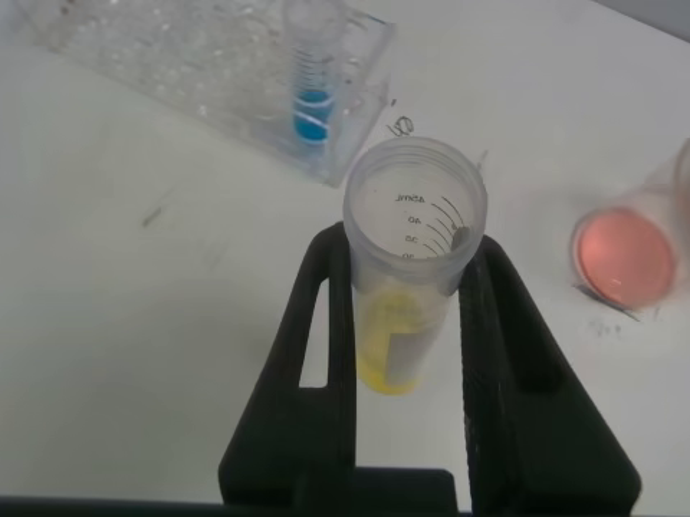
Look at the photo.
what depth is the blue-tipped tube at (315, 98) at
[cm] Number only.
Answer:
26.5
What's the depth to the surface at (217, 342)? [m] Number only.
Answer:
0.291
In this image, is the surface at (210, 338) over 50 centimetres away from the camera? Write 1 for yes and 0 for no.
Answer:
0
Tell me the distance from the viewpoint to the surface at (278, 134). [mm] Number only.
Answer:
332
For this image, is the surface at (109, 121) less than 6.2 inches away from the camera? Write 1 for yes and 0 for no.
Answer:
0
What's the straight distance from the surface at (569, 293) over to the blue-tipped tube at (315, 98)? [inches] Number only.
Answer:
8.1
